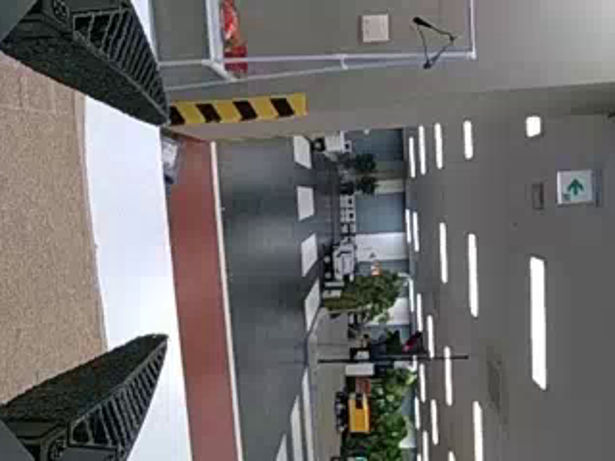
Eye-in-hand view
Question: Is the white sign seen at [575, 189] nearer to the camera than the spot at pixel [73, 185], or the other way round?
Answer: The spot at pixel [73, 185] sits closer.

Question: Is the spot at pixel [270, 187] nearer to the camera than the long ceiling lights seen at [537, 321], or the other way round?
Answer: The long ceiling lights seen at [537, 321] sits closer.

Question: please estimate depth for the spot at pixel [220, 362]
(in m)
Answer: Somewhere near 3.018 meters.

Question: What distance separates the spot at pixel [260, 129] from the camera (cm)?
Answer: Approximately 256.3 centimeters.

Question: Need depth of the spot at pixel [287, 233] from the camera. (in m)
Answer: Looks like 5.792 meters.

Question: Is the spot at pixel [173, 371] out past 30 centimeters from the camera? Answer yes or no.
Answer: yes

